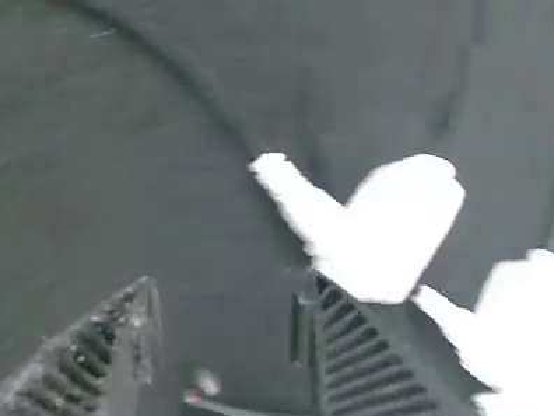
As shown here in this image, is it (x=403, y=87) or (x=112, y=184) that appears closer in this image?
(x=112, y=184)

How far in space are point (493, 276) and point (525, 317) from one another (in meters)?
0.023

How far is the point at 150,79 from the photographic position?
198 millimetres

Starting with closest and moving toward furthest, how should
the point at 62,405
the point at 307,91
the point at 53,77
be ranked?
the point at 62,405 → the point at 53,77 → the point at 307,91

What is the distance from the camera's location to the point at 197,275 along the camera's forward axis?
205 mm

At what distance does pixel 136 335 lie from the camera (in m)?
0.112

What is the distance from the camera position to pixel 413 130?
0.252m

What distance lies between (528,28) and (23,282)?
9.11 inches

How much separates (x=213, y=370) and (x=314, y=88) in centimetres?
10.4

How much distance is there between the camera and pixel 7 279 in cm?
17.5

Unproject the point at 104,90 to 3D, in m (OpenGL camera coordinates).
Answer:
(-0.053, 0.036, -0.191)

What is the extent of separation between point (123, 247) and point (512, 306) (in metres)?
0.159

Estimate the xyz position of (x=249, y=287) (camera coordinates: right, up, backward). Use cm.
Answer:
(-0.9, -2.7, -21.4)

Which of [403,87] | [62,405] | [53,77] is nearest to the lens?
[62,405]

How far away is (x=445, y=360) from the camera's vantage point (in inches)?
10.28

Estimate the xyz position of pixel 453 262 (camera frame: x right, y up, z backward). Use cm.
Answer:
(7.1, -2.2, -26.4)

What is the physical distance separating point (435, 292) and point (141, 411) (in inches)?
4.99

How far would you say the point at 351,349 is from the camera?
0.357 feet

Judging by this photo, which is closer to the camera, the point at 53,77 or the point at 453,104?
the point at 53,77

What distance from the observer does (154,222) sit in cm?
19.8

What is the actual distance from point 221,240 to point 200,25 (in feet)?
0.232

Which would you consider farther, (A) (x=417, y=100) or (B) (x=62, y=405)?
(A) (x=417, y=100)

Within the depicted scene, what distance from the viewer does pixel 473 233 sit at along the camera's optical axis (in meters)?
0.270
